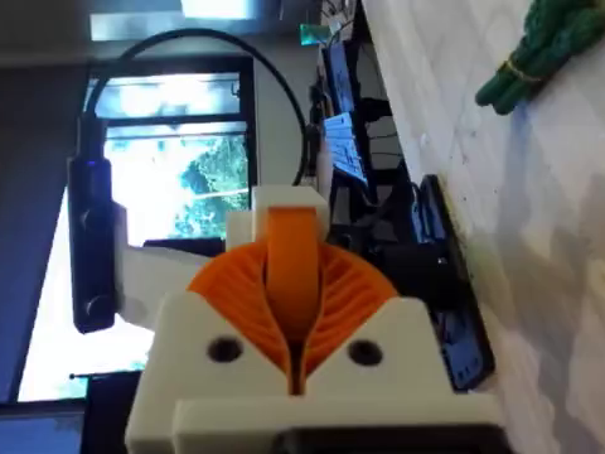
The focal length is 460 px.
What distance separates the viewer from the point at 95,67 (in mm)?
2987

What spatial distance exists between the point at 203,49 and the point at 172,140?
2.138ft

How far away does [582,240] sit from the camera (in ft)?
0.852

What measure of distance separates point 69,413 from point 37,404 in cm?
16.5

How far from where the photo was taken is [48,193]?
101.42 inches

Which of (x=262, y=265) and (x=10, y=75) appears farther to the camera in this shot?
(x=10, y=75)

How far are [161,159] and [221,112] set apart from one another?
1.656 ft

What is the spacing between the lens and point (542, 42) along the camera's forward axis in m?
0.250

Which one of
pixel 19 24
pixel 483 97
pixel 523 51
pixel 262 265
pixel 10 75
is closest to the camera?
pixel 262 265

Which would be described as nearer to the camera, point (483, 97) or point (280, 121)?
point (483, 97)

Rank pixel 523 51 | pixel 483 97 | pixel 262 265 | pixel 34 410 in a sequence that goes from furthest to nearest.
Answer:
pixel 34 410
pixel 483 97
pixel 523 51
pixel 262 265

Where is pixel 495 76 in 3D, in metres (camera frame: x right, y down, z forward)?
(0.121, -0.095, 0.294)

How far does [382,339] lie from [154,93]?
3.308 m

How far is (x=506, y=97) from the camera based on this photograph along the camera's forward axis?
29.7cm

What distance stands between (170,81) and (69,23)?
698mm

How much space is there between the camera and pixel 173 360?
0.110m

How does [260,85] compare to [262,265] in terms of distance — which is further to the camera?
[260,85]

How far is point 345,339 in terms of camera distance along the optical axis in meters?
0.121

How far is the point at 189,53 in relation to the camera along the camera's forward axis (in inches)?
120.80

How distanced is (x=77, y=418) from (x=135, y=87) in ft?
6.993

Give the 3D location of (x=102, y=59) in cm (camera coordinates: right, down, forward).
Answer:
(-134.0, -112.1, 301.3)

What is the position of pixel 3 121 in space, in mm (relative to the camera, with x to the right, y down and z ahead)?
(-1847, -650, 2747)

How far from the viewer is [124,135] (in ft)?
9.997
